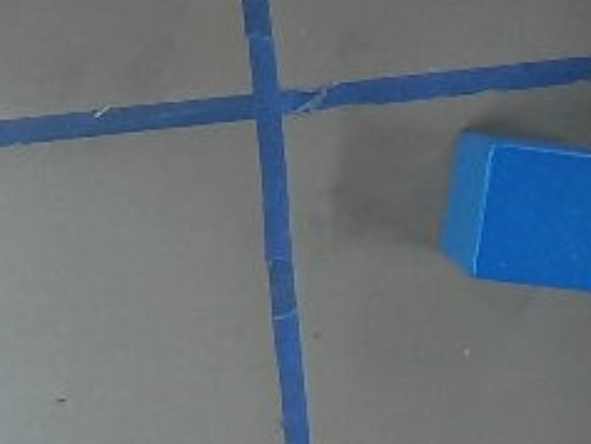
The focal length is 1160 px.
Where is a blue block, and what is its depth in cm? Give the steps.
Position in the image: (534, 210)
Opposite edges: (521, 282), (543, 146)
Size in pixels = √((543 - 521)² + (282 - 146)²) = 138 px
Real size ≈ 4.8 cm
Distance from the camera = focal length × real size / size in pixels = 1160 × 4.8 / 138 = 40.3 cm
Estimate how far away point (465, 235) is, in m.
0.43
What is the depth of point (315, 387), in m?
0.47
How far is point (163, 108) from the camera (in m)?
0.45
